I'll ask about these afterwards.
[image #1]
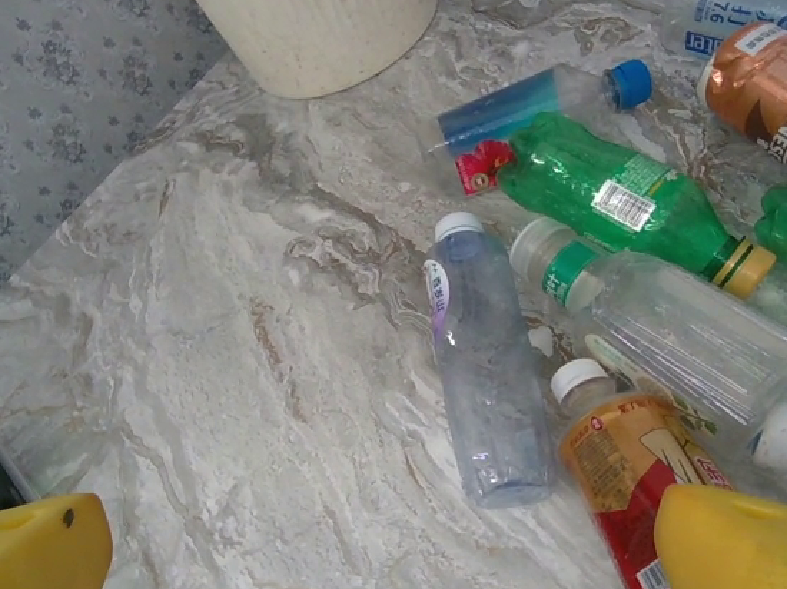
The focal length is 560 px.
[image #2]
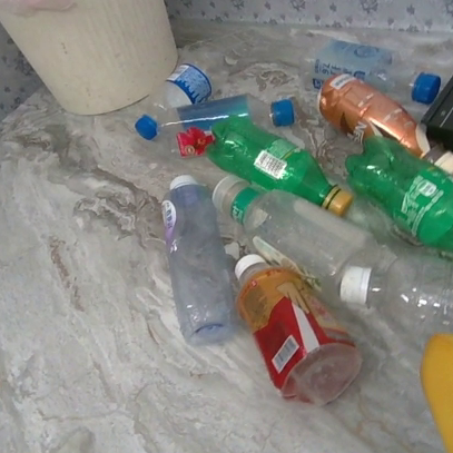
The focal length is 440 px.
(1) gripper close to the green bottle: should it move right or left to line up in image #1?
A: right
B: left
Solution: A
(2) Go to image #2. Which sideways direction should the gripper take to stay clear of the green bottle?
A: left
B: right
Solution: A
